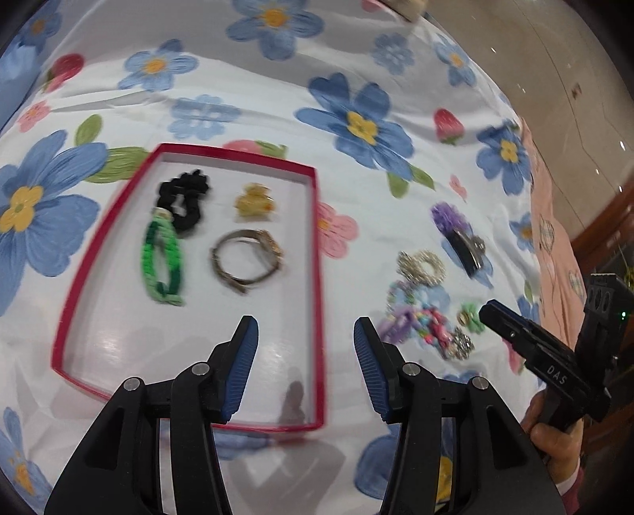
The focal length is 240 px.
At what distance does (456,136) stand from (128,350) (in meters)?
0.788

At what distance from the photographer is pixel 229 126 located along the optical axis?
0.322m

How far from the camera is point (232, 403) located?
0.070 metres

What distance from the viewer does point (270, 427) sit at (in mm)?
153

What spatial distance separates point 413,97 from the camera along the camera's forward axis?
0.457 m

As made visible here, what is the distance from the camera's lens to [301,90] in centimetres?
39.8

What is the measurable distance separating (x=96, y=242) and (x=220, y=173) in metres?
0.172

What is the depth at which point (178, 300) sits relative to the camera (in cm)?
18.3

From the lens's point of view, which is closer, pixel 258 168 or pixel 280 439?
pixel 280 439

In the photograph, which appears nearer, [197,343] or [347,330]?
[197,343]

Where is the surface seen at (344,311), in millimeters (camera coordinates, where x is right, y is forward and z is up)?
(39, 236, -50)

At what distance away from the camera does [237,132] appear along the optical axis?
31.9 centimetres

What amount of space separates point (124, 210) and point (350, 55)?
49.8 cm

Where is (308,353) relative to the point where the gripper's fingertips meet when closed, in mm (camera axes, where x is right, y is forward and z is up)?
(2, 67, -44)

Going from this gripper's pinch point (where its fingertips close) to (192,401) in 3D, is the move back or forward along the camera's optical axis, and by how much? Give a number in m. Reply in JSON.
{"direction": "back", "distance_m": 0.071}

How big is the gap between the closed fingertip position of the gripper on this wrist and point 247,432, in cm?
9.8

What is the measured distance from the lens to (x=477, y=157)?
0.541m

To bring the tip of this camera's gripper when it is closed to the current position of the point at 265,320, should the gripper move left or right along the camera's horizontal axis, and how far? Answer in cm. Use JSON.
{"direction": "left", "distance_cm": 3.4}

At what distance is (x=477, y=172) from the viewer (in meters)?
0.548

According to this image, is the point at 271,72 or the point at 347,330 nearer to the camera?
the point at 347,330

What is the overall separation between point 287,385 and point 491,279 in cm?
45.4

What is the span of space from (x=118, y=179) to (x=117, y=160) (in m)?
0.038

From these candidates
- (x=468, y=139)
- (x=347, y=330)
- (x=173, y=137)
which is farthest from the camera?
(x=468, y=139)

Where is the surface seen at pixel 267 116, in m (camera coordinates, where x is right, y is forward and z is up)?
(-0.062, 0.349, 0.238)

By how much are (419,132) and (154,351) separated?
0.673 meters

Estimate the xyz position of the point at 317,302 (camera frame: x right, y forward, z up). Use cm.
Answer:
(1.0, 20.2, -3.5)

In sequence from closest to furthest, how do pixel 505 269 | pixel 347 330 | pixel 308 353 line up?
pixel 308 353 < pixel 347 330 < pixel 505 269
